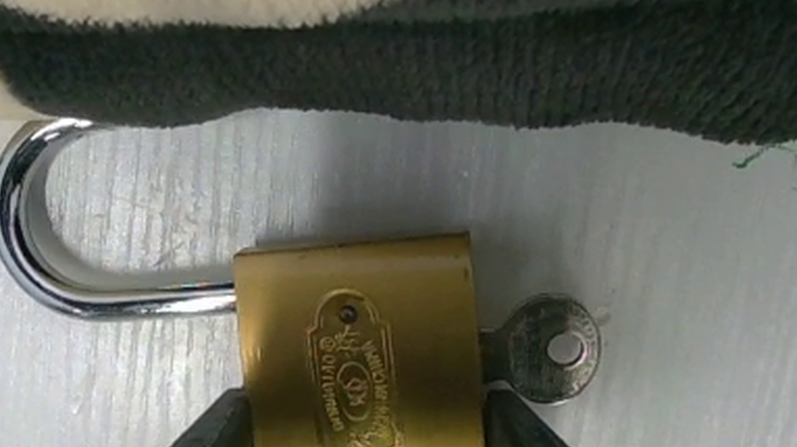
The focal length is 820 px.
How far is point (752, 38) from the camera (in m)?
0.09
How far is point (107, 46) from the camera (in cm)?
9.8
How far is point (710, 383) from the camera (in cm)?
14.9
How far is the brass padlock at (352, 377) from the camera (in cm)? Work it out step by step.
Actual size ≈ 3.8 cm
Opposite edges: (247, 386), (479, 367)
Size in the image = √((479 - 247)² + (386 - 367)²) = 233 px
Depth = focal length × actual size / size in the image = 820 × 3.8 / 233 = 13.4 cm
